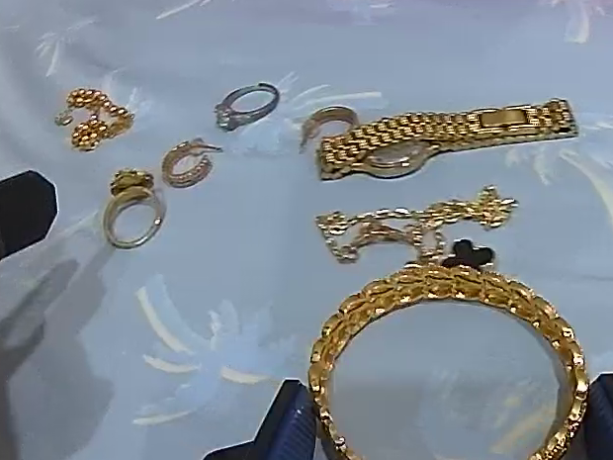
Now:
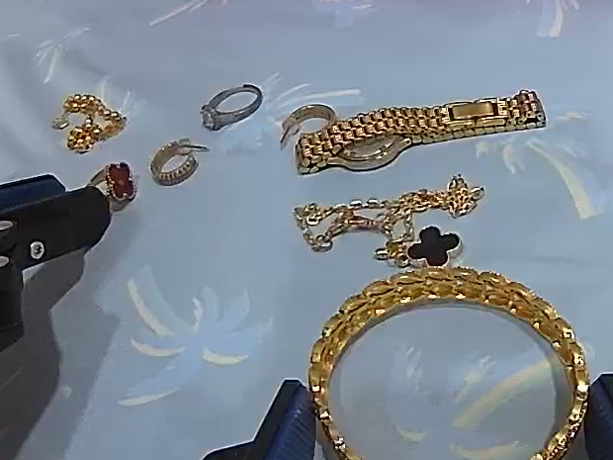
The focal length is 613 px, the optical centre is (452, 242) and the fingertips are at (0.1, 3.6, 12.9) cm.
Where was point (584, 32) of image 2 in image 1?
[612, 38]
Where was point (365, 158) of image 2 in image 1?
[391, 165]
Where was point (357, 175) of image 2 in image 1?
[382, 182]
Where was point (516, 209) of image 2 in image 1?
[550, 222]
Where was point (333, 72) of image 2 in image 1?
[353, 73]
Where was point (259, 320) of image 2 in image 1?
[281, 336]
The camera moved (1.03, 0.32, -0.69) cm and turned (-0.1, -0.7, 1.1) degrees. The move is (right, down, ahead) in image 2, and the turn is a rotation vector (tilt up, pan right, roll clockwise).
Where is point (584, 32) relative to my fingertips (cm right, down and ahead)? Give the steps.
In image 1: (612, 38)
Lens distortion: large, but it mostly cancels out here
Without the rotation = (612, 38) rotated by (0.1, 0.7, -1.1) degrees = (616, 33)
Parallax in x = 616 - 584 = 32 px
Pixels from centre = 616 - 452 = 164 px
Depth = (focal length * move right - pixels from centre * move ahead) / parallax = (613 * 1.03 - 164 * (-0.69)) / 32 = (631.39 - (-113.16)) / 32 = 744.55 / 32 = 23.3 cm
Right of the camera ~ 5.3 cm
Down from the camera ~ -8.4 cm
Offset = (right, down, depth) - fingertips = (5.3, -8.4, 23.3) - (0.1, 3.6, 12.9) = (5.2, -12.0, 10.4) cm
Between the fingers? no
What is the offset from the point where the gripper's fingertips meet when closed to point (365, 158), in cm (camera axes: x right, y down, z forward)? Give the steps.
In image 1: (391, 165)
Lens distortion: small
Without the rotation = (391, 165) rotated by (0.1, 0.7, -1.1) degrees = (397, 165)
Parallax in x = 397 - 365 = 32 px
Pixels from centre = 397 - 452 = -55 px
Depth = (focal length * move right - pixels from centre * move ahead) / parallax = (613 * 1.03 - (-55) * (-0.69)) / 32 = (631.39 - 37.95) / 32 = 593.44 / 32 = 18.5 cm
Right of the camera = (x - centre x) * depth / focal length = (365 - 452) * 18.5 / 613 = -2.6 cm
Down from the camera = (y - centre y) * depth / focal length = (158 - 242) * 18.5 / 613 = -2.5 cm
Offset = (right, down, depth) - fingertips = (-2.6, -2.5, 18.5) - (0.1, 3.6, 12.9) = (-2.7, -6.1, 5.6) cm
Between the fingers? no
